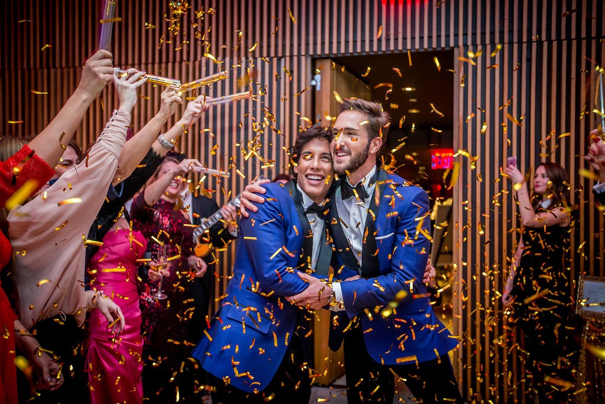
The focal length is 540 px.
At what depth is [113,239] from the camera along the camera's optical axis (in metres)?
3.06

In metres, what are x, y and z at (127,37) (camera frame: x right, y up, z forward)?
(-1.64, 1.55, 5.04)

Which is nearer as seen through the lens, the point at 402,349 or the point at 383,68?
the point at 402,349

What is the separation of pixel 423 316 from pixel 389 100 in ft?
17.2

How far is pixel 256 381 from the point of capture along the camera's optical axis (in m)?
2.28

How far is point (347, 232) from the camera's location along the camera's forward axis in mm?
2547

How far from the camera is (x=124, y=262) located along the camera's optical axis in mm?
3098

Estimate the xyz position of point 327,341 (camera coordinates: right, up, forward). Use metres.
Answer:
(0.21, -1.20, 4.61)

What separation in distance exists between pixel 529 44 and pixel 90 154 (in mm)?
3566

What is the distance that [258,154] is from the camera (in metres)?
4.80

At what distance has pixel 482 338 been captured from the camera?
14.1 ft

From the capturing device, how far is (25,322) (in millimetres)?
2025

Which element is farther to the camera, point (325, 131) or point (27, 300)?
point (325, 131)

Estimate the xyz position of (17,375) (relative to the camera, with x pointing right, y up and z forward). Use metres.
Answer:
(-1.10, -0.67, 2.07)

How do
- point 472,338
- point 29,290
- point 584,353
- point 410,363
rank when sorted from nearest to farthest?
point 29,290
point 410,363
point 584,353
point 472,338

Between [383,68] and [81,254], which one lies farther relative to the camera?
[383,68]

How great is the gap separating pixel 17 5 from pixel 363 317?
4771 millimetres

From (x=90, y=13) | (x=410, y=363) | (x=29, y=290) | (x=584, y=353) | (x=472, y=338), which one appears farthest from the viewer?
(x=90, y=13)

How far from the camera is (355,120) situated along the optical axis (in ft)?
8.19

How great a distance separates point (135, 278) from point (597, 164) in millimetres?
2634

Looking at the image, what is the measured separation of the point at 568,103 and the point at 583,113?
0.20 meters

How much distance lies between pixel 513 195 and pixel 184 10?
3.29 m

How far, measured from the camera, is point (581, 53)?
4117 mm
